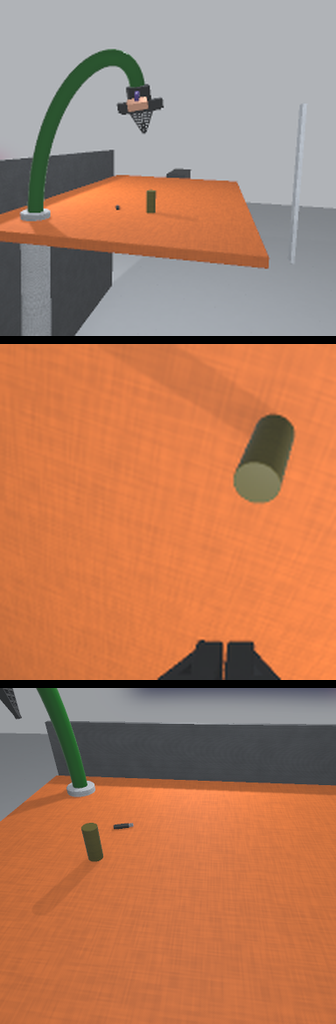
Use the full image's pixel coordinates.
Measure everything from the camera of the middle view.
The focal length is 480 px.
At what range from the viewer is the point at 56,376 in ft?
1.401

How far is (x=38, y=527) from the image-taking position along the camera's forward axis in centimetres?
56.0

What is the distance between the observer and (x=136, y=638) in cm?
62.6

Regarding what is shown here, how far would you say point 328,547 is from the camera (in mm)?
434

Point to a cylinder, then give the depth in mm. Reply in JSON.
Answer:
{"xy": [266, 460], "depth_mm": 317}

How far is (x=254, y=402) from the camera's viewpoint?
375mm

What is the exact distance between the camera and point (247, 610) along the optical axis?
0.521 meters
